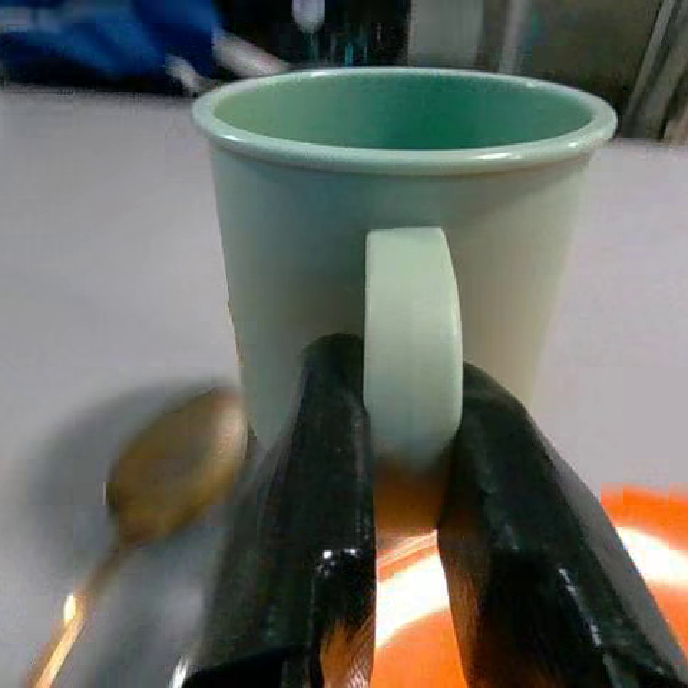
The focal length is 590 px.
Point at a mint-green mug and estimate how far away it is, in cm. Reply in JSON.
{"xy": [397, 204], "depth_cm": 9.7}
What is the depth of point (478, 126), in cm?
16.6
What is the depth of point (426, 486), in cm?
7.3
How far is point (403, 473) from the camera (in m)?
0.072
